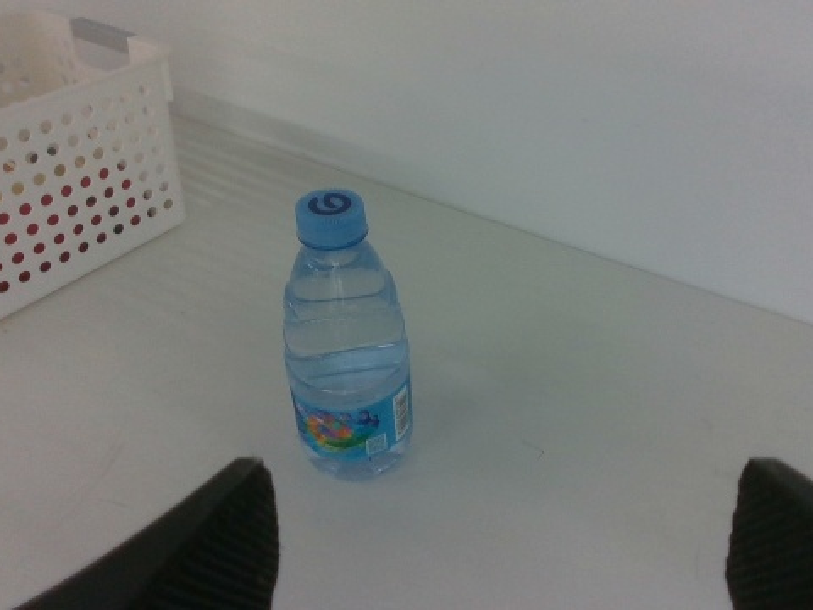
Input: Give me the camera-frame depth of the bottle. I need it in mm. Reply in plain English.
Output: Roughly 366 mm.
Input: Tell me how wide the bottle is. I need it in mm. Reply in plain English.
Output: Around 58 mm across.
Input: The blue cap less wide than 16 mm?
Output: no
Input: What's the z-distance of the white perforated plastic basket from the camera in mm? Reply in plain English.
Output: Approximately 519 mm.
